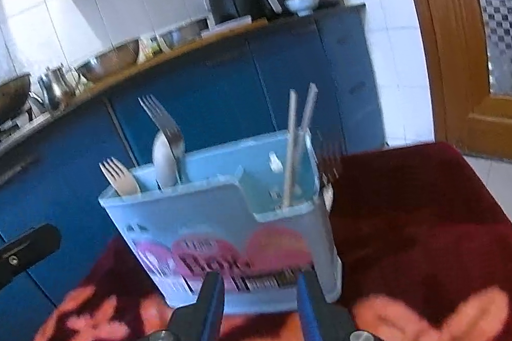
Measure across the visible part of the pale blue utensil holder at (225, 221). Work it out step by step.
Actual size ~ 15.8 cm
Edges: (200, 151), (240, 313)
Apparent size = sqrt((240 - 200)**2 + (313 - 151)**2) = 167 px
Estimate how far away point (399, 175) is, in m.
0.398
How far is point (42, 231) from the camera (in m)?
0.158
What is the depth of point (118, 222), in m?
0.270
